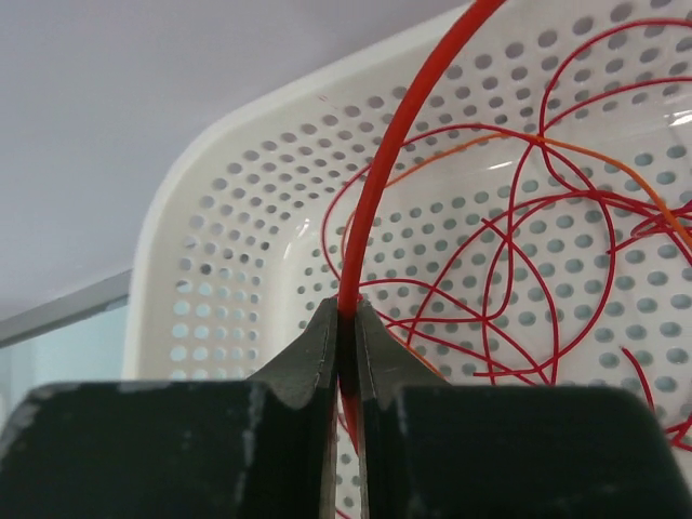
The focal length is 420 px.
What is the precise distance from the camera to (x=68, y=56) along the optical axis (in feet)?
0.50

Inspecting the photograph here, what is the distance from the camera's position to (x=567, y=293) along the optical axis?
0.623 feet

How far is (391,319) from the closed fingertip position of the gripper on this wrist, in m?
0.08

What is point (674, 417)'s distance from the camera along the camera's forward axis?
0.16 metres

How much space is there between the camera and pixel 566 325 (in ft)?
0.61

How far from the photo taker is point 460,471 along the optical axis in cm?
3.0

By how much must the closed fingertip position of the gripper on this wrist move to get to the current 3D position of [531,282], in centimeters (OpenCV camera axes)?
(8.6, -0.7, 4.8)

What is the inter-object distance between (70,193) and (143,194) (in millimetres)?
37

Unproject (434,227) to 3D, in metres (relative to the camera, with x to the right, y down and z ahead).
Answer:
(0.044, -0.018, 0.225)

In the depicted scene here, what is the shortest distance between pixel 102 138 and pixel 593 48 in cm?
21.2

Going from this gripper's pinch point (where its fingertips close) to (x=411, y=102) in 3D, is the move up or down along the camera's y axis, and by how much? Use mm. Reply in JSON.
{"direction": "up", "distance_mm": 59}

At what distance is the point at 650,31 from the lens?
0.492ft

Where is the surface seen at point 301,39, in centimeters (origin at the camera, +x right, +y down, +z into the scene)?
(-1.9, -8.6, 16.1)

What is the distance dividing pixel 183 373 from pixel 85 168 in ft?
0.38

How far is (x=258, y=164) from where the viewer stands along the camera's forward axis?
218 millimetres

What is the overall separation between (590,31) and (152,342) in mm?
229

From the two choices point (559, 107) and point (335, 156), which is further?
point (335, 156)

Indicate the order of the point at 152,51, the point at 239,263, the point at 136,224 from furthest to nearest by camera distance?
the point at 136,224, the point at 239,263, the point at 152,51

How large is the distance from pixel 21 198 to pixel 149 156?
0.08 meters

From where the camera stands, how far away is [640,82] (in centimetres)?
17.0

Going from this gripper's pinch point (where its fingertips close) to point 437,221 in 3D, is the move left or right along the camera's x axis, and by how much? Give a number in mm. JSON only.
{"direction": "right", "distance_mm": 47}

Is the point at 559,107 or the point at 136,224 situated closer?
the point at 559,107

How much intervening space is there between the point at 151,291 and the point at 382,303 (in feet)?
0.39

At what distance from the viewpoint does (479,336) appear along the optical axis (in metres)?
0.20

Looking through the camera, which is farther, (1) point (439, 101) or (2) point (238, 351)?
(2) point (238, 351)

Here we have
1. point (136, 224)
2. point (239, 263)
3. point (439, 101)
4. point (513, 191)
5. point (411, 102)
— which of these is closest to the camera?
point (411, 102)

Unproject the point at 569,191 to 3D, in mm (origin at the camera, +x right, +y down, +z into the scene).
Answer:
(102, -33, 196)
